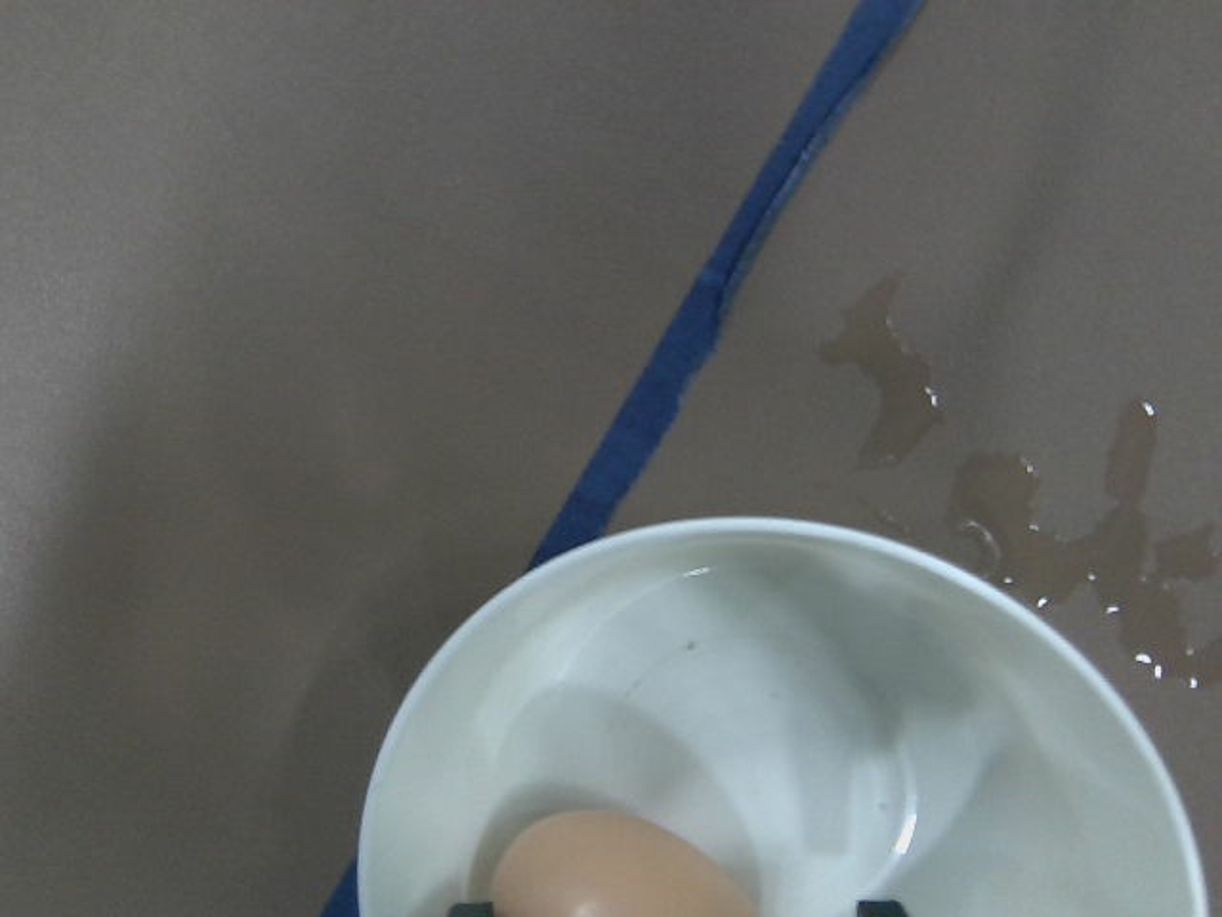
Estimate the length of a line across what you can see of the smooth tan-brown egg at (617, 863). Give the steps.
Real size ≈ 3.9 cm
Endpoints: (499, 863), (715, 863)
Size in the image = 715 - 499 = 216 px
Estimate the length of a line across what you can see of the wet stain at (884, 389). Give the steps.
Real size ≈ 2.9 cm
Endpoints: (855, 304), (906, 452)
Size in the image = sqrt((906 - 855)^2 + (452 - 304)^2) = 157 px
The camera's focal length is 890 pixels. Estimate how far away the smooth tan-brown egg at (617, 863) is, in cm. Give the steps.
Depth = focal length * real size / size in the image = 890 * 3.9 / 216 = 16.1 cm
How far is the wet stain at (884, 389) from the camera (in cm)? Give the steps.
Depth = focal length * real size / size in the image = 890 * 2.9 / 157 = 16.4 cm
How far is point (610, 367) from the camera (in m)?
0.17
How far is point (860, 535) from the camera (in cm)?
16.4
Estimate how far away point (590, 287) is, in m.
0.17
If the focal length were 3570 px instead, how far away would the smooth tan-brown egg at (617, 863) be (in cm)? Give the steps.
Depth = focal length * real size / size in the image = 3570 * 3.9 / 216 = 64.5 cm
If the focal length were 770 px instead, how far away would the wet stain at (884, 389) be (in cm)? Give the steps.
Depth = focal length * real size / size in the image = 770 * 2.9 / 157 = 14.2 cm
